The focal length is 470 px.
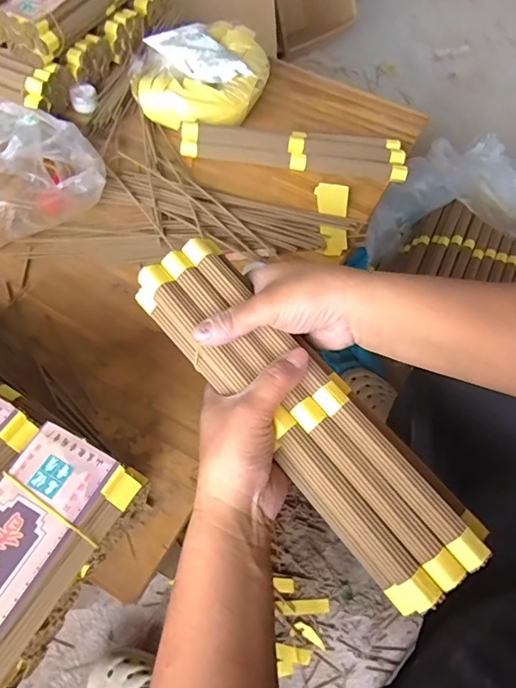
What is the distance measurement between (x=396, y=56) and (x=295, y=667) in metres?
1.74

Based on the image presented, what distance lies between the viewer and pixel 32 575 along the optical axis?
0.892 ft

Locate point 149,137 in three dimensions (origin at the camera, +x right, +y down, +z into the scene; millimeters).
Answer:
(-154, -292, 661)

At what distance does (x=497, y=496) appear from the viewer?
1.410 ft

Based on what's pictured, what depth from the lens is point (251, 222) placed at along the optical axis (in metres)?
0.58

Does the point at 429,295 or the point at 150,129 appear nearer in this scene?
the point at 429,295

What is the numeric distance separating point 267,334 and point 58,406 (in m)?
0.23

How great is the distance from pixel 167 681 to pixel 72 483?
0.417 ft

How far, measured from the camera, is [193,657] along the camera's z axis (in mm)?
266

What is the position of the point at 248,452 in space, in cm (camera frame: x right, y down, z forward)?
(-0.6, 7.4, 31.5)

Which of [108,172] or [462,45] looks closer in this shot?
[108,172]

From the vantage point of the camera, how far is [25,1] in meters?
0.62

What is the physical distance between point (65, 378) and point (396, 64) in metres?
1.59

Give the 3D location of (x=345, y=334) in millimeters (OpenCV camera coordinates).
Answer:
(67, -7, 358)

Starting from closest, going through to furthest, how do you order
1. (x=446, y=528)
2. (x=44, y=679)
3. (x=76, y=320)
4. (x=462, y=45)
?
(x=446, y=528), (x=76, y=320), (x=44, y=679), (x=462, y=45)

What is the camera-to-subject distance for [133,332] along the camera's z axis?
0.50m

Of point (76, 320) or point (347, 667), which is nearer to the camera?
point (76, 320)

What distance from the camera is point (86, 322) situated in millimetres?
512

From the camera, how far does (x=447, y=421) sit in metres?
0.45

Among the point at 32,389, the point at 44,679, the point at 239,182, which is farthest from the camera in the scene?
the point at 44,679

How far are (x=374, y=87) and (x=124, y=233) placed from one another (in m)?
1.29

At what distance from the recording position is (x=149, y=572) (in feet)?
1.28

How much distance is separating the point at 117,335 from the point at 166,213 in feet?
0.58
